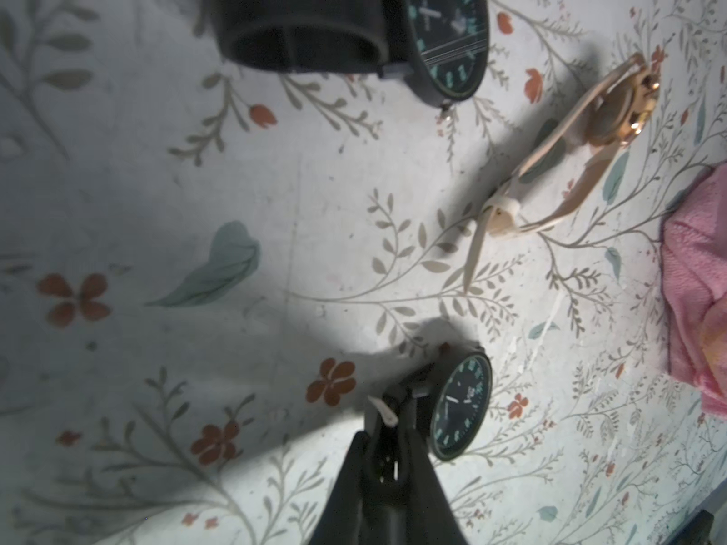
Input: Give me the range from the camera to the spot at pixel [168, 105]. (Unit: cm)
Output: Roughly 7.2 cm.
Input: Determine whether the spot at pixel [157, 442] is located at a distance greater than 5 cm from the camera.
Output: yes
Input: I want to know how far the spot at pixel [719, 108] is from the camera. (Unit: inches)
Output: Approximately 7.4 in.
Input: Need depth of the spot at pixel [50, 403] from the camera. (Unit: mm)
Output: About 74 mm.
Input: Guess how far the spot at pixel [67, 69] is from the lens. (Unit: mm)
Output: The spot at pixel [67, 69] sits about 65 mm away.
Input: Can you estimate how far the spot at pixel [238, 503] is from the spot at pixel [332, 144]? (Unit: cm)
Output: Somewhere around 10.6 cm.
